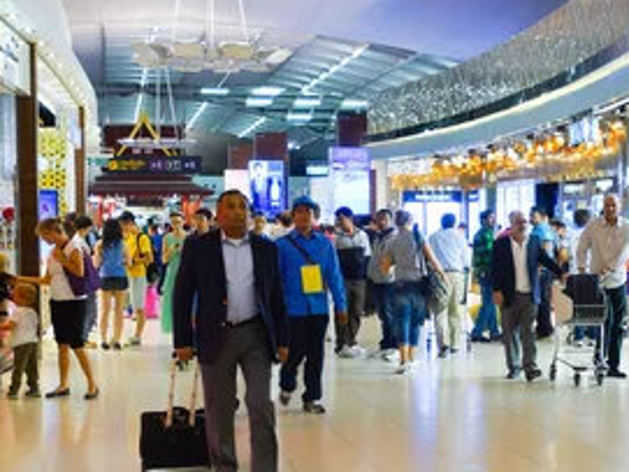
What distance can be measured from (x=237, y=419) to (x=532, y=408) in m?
2.15

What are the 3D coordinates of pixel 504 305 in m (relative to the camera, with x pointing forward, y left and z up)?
(11.05, -1.64, -0.60)

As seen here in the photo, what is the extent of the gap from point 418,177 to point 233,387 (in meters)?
24.2

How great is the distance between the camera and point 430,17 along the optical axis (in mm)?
27588

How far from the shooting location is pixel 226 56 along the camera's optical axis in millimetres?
17848

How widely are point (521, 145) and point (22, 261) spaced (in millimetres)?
10963

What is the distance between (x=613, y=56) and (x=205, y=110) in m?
43.9

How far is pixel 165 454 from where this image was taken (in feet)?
23.2

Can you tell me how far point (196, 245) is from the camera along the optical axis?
21.7 ft

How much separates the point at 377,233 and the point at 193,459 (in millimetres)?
8408

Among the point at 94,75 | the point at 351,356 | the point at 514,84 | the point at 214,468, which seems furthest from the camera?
the point at 94,75

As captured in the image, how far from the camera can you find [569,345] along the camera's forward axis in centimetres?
1362

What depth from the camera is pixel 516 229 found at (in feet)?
35.7

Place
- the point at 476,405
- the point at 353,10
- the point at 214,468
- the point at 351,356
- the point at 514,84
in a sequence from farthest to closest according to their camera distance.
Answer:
the point at 353,10 → the point at 514,84 → the point at 351,356 → the point at 476,405 → the point at 214,468

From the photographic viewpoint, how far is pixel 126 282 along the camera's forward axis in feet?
49.1

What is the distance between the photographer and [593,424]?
855 centimetres

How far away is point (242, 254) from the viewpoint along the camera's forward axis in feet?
22.0

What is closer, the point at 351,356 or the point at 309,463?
the point at 309,463

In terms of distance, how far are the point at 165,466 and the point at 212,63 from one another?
12.5 m

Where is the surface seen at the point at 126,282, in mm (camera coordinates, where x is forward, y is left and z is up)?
(14969, 2124, -531)

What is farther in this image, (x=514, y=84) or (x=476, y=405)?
(x=514, y=84)

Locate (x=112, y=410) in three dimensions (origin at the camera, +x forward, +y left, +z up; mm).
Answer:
(9765, 1491, -1295)

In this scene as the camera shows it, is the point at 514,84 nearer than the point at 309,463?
No
